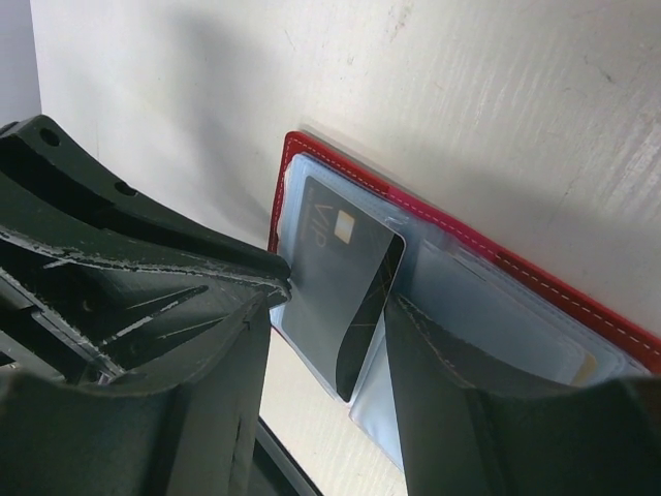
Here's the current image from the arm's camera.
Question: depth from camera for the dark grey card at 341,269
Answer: 16.3 cm

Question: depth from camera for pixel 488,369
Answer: 7.9 cm

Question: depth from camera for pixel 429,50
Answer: 12.9 cm

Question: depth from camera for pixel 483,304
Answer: 12.3 cm

